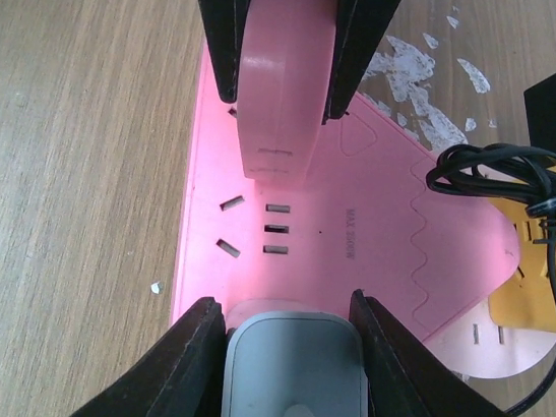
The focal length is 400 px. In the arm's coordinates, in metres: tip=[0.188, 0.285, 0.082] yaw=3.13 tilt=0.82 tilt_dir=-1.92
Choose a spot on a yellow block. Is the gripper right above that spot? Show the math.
Yellow block: pixel (522, 304)
Spot straight below the gripper: (288, 321)
Offset right in the image: about 0.099 m
Offset up in the image: about 0.003 m
Image right, in the arm's axes = (cos(yaw), sin(yaw)) = (cos(3.13), sin(3.13)) = (-1.000, 0.012)
Image up, in the arm's axes = (-sin(yaw), cos(yaw)) = (-0.012, -1.000)
Move = offset right * image right + offset up * image up = 0.099 * (-1.000, 0.012) + 0.003 * (-0.012, -1.000) = (-0.099, -0.002) m
Goal = tip + move = (0.188, 0.285) + (-0.099, -0.002) = (0.089, 0.283) m
Distance to move = sqrt((-0.099)^2 + (-0.002)^2) = 0.099 m
Lined up (within 0.02 m)? 0.099 >= 0.02, so no
